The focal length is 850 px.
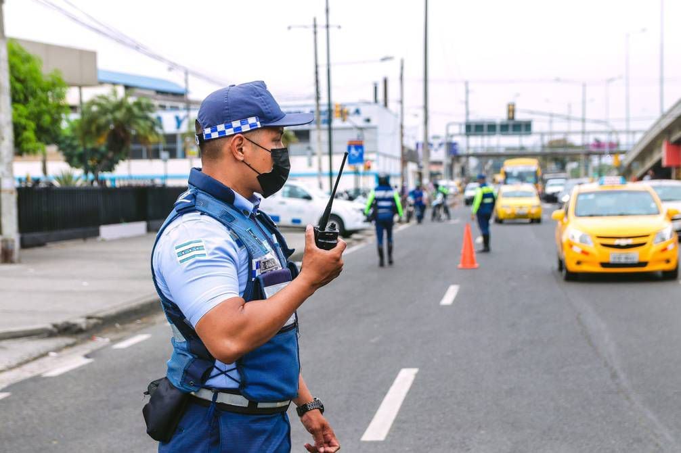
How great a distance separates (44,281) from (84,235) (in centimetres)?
904

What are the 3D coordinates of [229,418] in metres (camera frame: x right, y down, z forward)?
(-0.33, 0.56, 2.48)

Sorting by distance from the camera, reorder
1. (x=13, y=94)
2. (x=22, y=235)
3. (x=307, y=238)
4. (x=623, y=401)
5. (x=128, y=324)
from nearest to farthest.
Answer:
(x=307, y=238) < (x=623, y=401) < (x=128, y=324) < (x=22, y=235) < (x=13, y=94)

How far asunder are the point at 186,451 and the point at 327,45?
38386 mm

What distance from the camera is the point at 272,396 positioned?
2.49 metres

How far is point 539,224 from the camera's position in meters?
34.0

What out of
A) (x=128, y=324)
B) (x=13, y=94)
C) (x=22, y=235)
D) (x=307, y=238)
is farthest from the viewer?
(x=13, y=94)

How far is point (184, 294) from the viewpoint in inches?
90.9

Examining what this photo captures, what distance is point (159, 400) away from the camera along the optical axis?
2539 mm

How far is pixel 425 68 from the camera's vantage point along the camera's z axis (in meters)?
54.8

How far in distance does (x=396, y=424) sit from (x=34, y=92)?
73.5 feet

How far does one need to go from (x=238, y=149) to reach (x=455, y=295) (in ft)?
33.7

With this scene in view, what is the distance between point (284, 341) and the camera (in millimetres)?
2512

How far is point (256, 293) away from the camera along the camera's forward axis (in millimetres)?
2438

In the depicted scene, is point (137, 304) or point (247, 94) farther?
point (137, 304)

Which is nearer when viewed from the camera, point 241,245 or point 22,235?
point 241,245

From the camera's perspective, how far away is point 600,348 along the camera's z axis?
822 cm

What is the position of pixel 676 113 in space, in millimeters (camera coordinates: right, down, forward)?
(16842, -5682, 42406)

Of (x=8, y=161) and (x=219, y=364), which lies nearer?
(x=219, y=364)

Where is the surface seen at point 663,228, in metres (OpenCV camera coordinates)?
(5.12, 0.03, 13.41)

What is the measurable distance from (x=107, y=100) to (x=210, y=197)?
132 feet

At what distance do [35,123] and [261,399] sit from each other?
25.3m

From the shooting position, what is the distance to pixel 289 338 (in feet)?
8.34
